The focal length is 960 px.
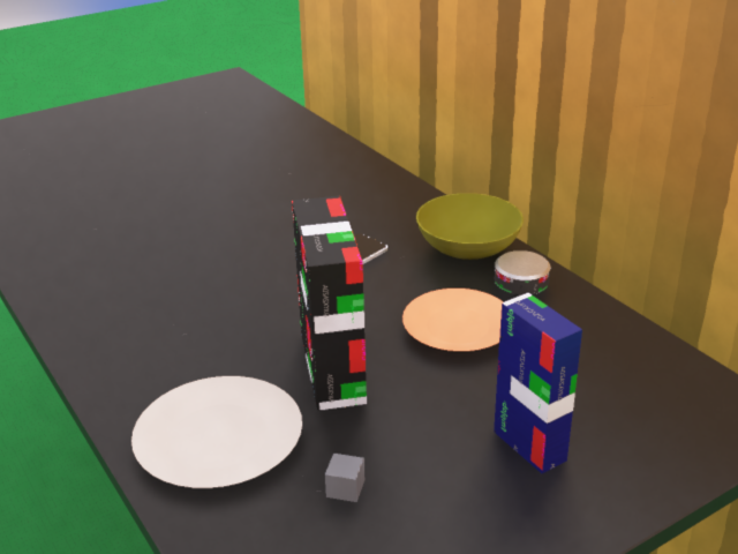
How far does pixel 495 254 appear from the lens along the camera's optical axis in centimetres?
156.6

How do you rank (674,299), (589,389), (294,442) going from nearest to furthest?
1. (294,442)
2. (589,389)
3. (674,299)

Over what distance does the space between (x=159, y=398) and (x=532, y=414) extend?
479 millimetres

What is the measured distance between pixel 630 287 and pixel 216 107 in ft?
3.30

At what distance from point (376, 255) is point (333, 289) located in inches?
16.74

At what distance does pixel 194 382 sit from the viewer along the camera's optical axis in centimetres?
126.8

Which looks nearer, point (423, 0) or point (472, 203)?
point (472, 203)

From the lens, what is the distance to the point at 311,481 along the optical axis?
1127mm

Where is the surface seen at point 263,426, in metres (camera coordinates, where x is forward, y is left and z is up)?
(1.207, 0.133, -0.188)

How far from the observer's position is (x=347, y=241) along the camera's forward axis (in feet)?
3.84

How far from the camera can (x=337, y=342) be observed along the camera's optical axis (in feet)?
3.89

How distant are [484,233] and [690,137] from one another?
363 mm

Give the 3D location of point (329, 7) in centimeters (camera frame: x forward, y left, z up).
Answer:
(227.7, 9.5, 64.1)

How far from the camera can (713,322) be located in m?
1.54

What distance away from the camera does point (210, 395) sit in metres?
1.25

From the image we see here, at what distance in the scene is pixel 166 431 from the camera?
3.939 feet
